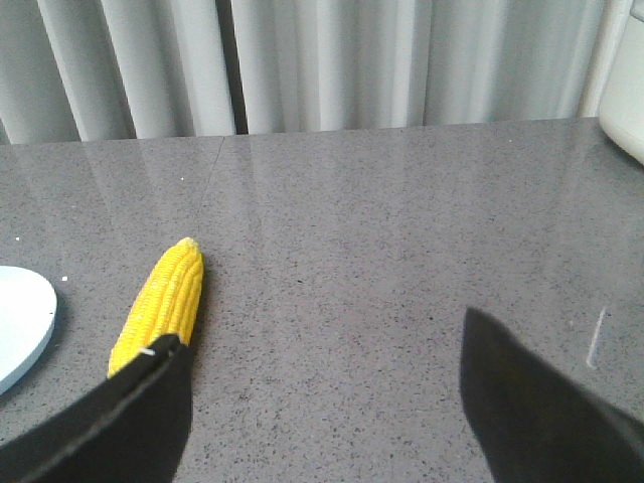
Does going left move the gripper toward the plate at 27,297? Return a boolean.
true
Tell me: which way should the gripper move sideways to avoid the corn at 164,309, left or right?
right
